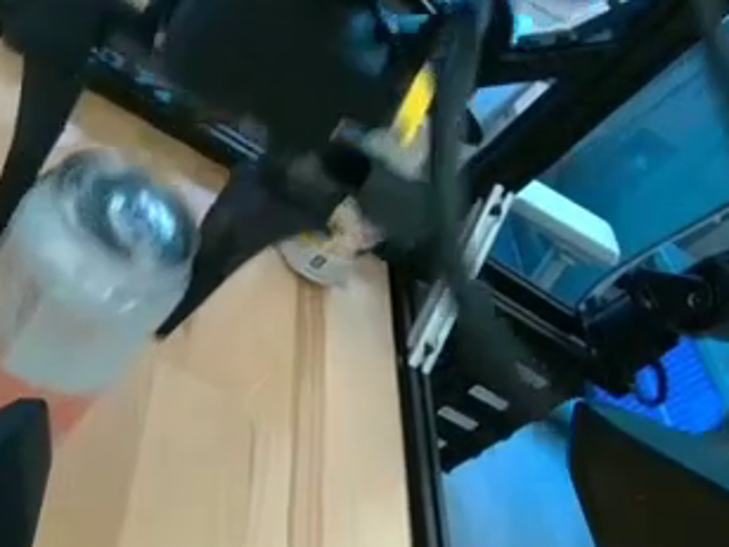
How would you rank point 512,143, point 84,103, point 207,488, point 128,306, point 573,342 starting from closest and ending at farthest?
1. point 128,306
2. point 207,488
3. point 84,103
4. point 512,143
5. point 573,342

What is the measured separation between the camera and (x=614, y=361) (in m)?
0.762

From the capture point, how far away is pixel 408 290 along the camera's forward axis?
643 millimetres

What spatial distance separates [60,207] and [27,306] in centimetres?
3.5

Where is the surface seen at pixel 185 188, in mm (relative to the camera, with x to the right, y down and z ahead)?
(-127, -60, 532)

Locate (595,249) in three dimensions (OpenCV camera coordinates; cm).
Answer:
(34.8, -3.5, 125.9)

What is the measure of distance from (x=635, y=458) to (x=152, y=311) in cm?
19.0

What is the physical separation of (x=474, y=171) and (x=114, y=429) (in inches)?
13.85

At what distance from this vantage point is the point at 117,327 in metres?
0.249

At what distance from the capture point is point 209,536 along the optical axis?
372mm

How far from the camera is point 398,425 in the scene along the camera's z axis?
533mm

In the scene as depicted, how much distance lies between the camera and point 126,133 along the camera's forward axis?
52.5cm

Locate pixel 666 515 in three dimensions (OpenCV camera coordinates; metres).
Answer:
(0.033, 0.027, 0.091)

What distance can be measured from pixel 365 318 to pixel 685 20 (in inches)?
11.14

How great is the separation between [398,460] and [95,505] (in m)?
0.226

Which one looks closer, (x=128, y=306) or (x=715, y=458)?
(x=715, y=458)

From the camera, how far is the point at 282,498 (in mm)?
420

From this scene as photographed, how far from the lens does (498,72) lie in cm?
54.4

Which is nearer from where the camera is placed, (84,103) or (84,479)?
(84,479)

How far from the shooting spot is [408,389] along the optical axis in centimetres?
56.6

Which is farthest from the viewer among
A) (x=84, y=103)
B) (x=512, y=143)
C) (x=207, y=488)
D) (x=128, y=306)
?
(x=512, y=143)

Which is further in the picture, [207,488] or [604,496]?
[207,488]

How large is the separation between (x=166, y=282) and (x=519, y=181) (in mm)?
404
